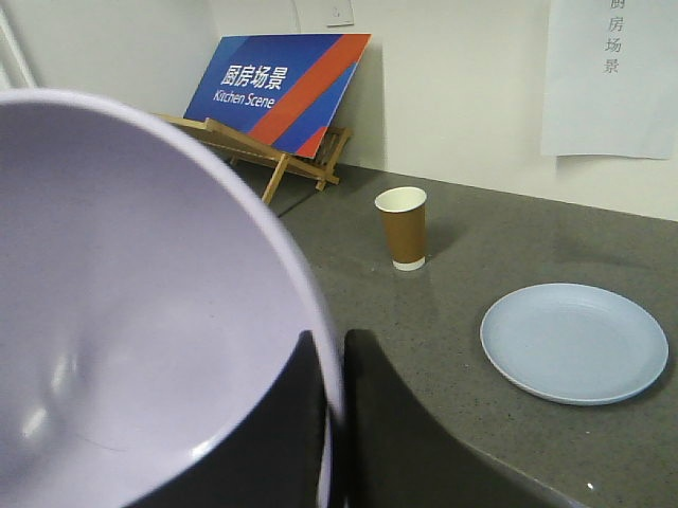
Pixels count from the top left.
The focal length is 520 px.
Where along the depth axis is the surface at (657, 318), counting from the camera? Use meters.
I'd estimate 0.751 meters.
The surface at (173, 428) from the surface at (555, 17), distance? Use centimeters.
Roughly 93.8 centimeters.
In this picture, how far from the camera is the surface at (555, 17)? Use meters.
0.886 meters from the camera.
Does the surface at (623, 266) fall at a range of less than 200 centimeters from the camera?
Yes
